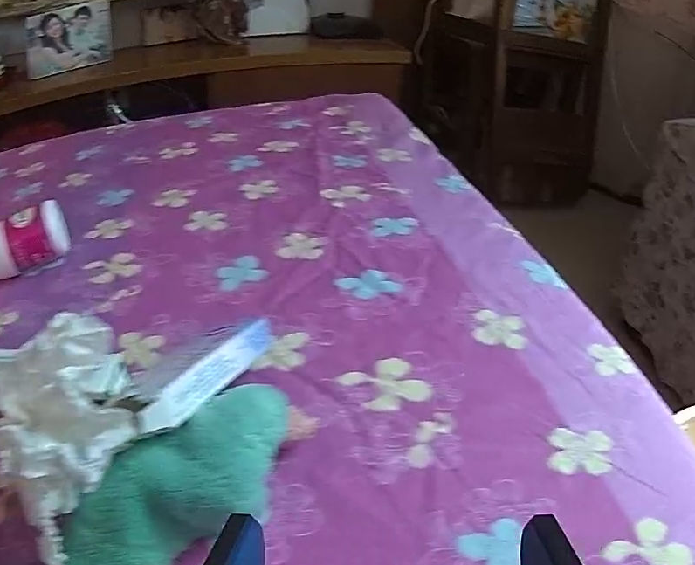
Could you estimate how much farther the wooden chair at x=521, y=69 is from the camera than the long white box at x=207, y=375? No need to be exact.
Approx. 46 inches.
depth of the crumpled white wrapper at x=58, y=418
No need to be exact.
Approx. 7 inches.
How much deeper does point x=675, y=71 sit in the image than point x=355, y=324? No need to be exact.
Approx. 40 inches.
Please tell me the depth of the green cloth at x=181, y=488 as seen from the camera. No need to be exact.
Approx. 8 inches.
